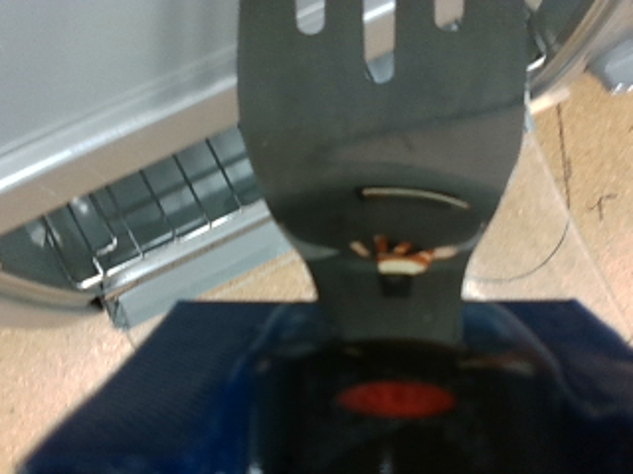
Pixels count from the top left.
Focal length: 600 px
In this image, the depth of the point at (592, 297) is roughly 0.451 m.
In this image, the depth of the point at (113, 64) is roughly 0.191 m.
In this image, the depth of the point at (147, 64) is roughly 0.192 m.
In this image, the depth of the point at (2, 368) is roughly 0.419 m.
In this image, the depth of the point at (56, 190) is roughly 0.202 m.
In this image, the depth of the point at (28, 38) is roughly 0.189 m.
